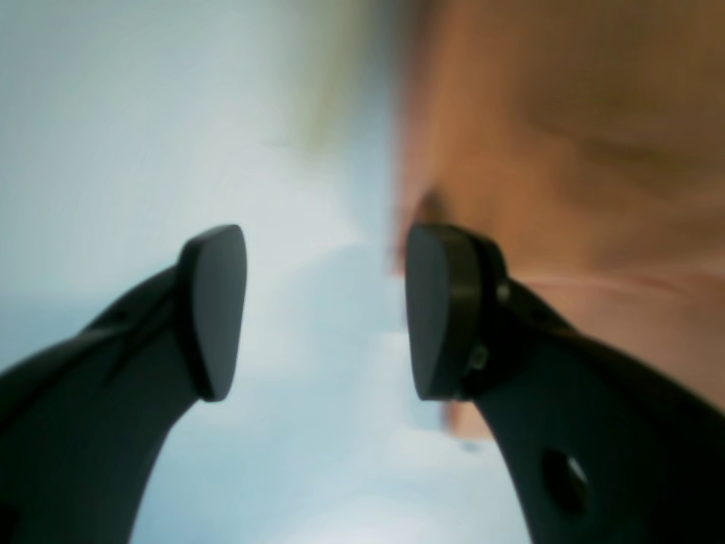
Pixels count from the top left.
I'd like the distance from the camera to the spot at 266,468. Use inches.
6.3

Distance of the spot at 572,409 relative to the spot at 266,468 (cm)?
13.0

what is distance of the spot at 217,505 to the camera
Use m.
0.167

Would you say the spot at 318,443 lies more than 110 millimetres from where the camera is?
Yes

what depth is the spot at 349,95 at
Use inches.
5.6

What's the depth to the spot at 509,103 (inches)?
5.2

